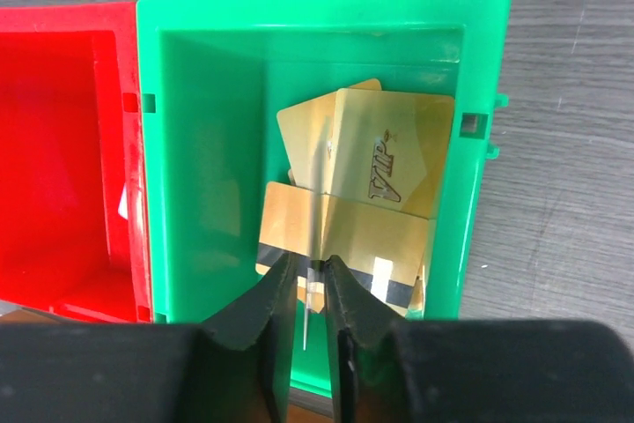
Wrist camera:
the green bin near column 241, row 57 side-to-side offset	0.030 metres left.
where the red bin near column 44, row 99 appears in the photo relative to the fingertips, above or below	Above.
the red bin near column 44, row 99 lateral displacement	0.149 metres left.
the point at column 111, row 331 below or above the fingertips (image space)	Below.
